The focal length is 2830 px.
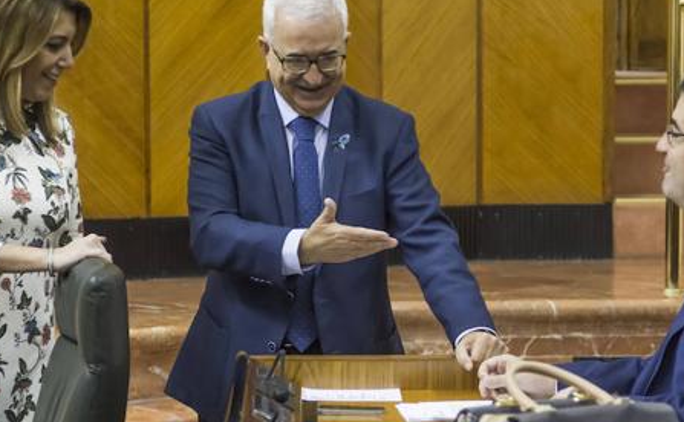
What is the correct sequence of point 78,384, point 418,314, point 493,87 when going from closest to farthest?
point 78,384
point 418,314
point 493,87

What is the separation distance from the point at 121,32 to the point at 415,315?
192 centimetres

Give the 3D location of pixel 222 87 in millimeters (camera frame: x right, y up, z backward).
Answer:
(-446, 460, -10587)

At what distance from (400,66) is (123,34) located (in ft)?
3.89

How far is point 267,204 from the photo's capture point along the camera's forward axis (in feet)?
18.1

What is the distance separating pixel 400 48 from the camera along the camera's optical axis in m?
11.0

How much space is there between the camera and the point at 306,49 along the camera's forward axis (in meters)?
5.29

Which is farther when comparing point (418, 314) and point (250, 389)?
point (418, 314)

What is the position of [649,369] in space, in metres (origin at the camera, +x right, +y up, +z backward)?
(0.53, -0.27, -4.88)

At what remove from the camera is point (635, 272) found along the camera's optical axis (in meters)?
10.6

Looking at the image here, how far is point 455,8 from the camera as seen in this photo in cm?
1108

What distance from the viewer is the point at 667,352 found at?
4.83m

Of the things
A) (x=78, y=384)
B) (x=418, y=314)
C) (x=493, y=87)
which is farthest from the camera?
(x=493, y=87)

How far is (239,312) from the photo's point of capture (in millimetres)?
5504

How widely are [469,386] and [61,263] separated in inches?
31.7

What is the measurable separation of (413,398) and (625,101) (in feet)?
23.6

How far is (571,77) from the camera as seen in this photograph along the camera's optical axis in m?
11.2

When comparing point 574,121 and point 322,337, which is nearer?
point 322,337

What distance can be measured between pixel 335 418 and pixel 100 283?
0.47m

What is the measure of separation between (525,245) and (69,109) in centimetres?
204

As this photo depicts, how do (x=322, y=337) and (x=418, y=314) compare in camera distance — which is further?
(x=418, y=314)

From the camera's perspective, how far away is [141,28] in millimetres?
10485

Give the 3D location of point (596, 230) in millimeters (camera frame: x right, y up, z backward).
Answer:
(1010, -76, -11267)
